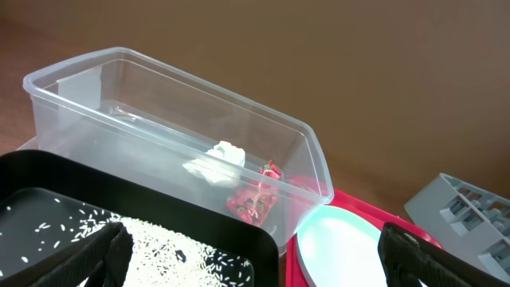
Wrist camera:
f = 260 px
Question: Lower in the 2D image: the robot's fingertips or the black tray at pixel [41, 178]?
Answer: The robot's fingertips.

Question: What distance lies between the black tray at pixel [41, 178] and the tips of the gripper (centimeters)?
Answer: 26.5 centimetres.

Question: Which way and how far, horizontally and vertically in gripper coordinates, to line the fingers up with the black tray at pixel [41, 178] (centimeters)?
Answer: 21.2 centimetres to the left; 7.0 centimetres down.

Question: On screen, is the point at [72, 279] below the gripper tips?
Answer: Yes.

